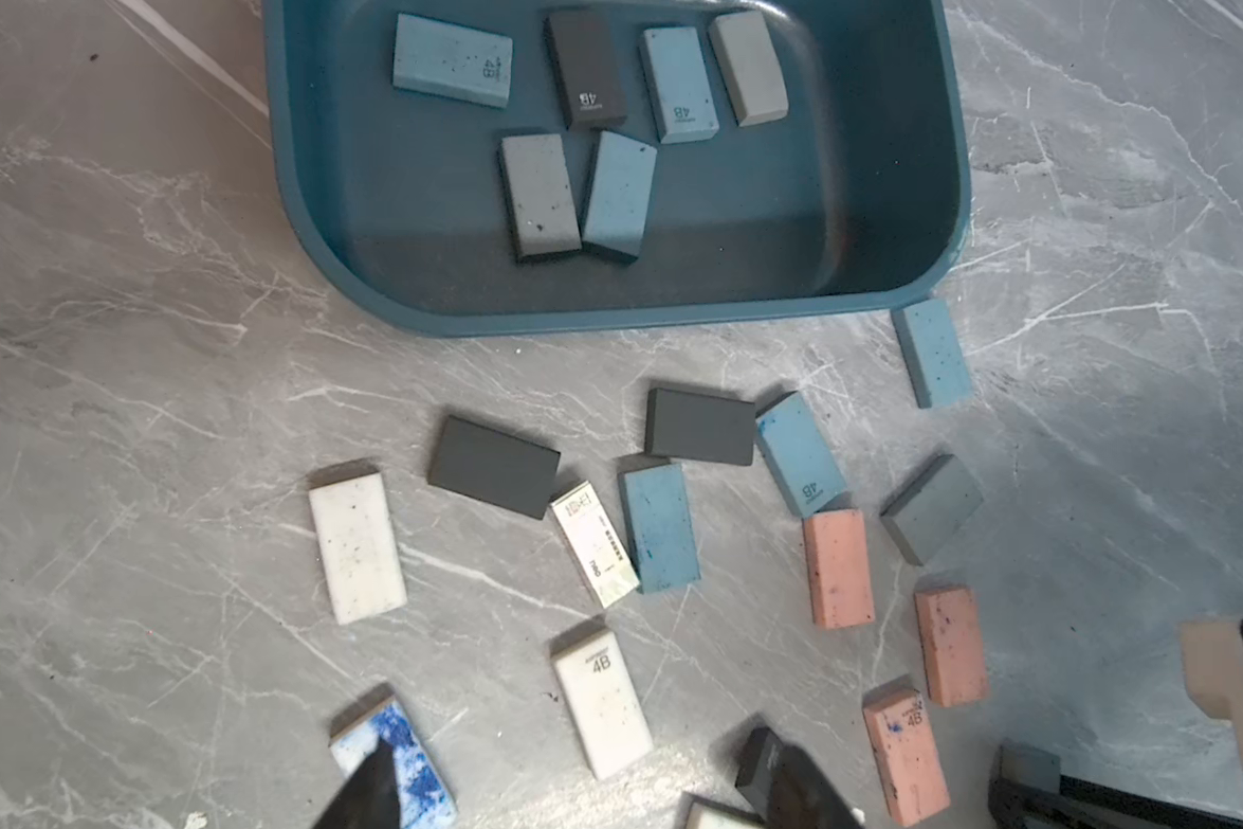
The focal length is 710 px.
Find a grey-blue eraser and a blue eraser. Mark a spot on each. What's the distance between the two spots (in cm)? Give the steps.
Grey-blue eraser: at (623, 168), depth: about 28.7 cm
Blue eraser: at (792, 442), depth: about 29.7 cm
Offset in the image plane: about 12.6 cm
Depth offset = 29.7 - 28.7 = 1.0 cm
Straight-line distance = sqrt(offset in the image plane^2 + depth offset^2) = sqrt(12.6^2 + 1.0^2) = 12.6 cm
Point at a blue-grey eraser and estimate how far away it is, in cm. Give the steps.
Position in the image: (454, 62)
Opposite edges: (394, 49), (510, 72)
Size in the image = sqrt((510 - 394)^2 + (72 - 49)^2) = 118 px
Actual size: about 4.4 cm
Depth = focal length * actual size / size in the image = 710 * 4.4 / 118 = 26.5 cm
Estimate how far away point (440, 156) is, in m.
0.277
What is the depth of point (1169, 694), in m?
0.349
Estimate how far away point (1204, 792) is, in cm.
34.8
